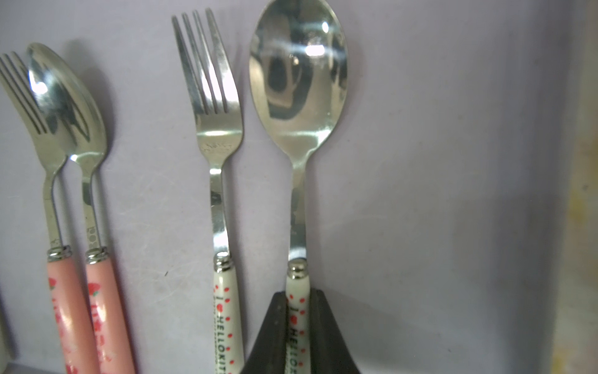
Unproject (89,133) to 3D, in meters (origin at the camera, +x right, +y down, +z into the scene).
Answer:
(-0.102, -0.023, 0.103)

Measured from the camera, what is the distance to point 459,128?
8.0 cm

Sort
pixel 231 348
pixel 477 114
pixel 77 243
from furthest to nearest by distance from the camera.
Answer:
1. pixel 77 243
2. pixel 231 348
3. pixel 477 114

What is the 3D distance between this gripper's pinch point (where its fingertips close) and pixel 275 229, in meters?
0.032

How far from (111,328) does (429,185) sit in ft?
0.566

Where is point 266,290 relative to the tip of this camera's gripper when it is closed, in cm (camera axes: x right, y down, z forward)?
(-1.5, -0.2, 0.8)

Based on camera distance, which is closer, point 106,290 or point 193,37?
point 193,37

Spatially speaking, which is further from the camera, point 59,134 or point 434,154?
point 59,134

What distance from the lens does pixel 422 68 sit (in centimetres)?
8.0

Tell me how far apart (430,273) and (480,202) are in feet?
0.107

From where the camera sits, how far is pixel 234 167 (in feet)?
0.323

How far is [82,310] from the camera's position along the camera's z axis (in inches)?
4.69

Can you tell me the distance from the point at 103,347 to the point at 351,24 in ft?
0.630

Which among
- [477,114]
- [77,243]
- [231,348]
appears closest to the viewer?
[477,114]

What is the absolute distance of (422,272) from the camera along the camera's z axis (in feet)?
0.290

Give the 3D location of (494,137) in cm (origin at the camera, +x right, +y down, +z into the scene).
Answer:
(7.4, -1.6, 7.8)

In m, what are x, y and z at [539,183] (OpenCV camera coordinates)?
(0.088, 0.000, 0.075)

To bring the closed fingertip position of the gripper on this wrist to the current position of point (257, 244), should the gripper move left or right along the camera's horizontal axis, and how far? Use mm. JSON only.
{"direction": "left", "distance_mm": 19}

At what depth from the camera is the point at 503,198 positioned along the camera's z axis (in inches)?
3.12

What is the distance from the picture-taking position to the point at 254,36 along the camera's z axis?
81 millimetres

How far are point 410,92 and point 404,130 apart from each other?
0.54 inches

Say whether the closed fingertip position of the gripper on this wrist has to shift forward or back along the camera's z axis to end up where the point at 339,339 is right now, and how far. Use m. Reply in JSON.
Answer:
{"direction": "back", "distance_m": 0.029}

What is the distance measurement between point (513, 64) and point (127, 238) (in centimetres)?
18.7

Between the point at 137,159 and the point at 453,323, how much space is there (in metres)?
0.163

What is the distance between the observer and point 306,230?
96mm

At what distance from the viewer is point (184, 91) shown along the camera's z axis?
9.9 centimetres
